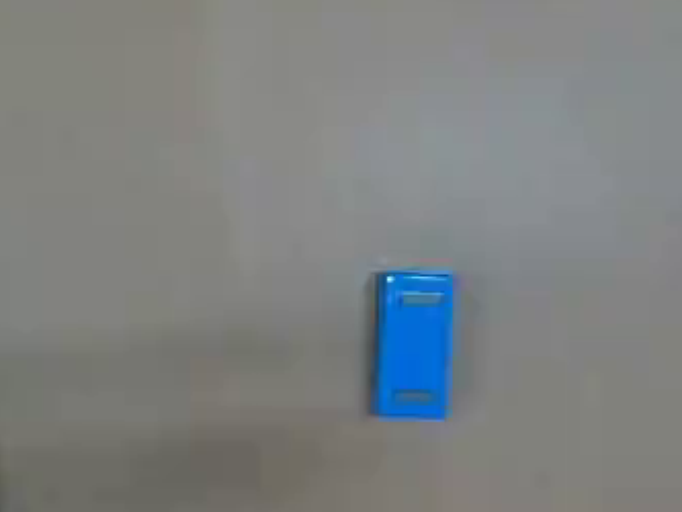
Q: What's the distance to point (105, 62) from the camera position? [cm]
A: ~60.4 cm
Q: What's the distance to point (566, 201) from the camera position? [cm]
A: ~60.9 cm
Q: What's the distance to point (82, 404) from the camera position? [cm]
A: ~61.1 cm
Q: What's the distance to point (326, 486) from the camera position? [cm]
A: ~61.4 cm
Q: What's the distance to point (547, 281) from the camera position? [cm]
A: ~61.1 cm
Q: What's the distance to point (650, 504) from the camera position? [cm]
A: ~61.6 cm
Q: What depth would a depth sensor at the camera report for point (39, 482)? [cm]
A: ~61.2 cm
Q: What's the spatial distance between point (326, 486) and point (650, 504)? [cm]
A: ~25.8 cm
